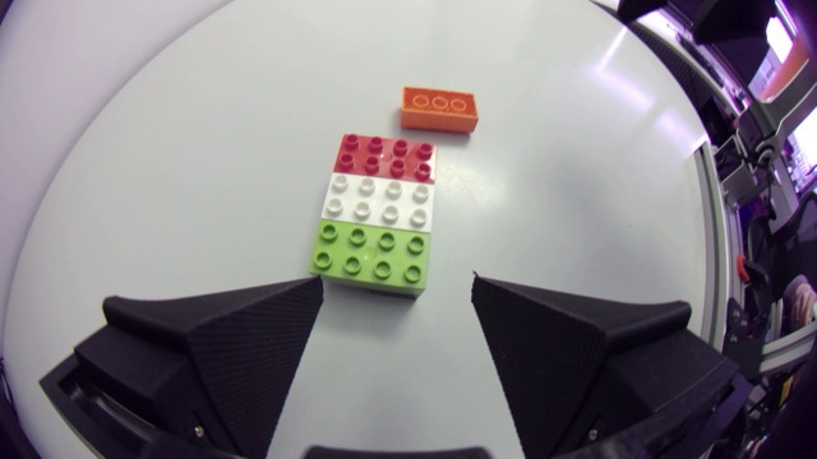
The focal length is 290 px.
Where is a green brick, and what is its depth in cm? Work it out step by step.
Pixel: (373, 256)
Edge pixels: (313, 249), (427, 265)
Size in the image = √((427 − 313)² + (265 − 249)²) = 115 px
True size ≈ 6.2 cm
Distance from the camera = focal length × true size ÷ size in the image = 290 × 6.2 ÷ 115 = 15.6 cm
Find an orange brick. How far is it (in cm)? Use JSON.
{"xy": [438, 110], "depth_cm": 22.9}
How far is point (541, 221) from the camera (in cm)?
20.9
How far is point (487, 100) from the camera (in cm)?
26.5
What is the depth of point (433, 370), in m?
0.160
